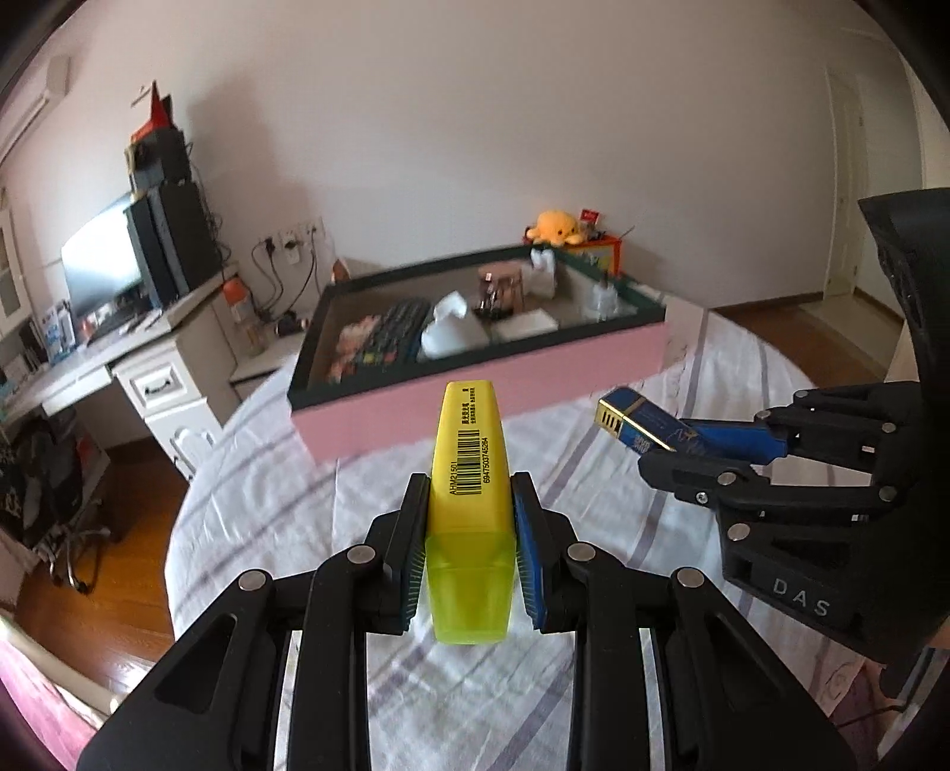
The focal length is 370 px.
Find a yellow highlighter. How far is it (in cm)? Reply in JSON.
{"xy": [469, 531], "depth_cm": 9.6}
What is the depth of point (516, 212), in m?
1.26
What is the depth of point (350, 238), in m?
1.19
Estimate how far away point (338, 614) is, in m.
0.06
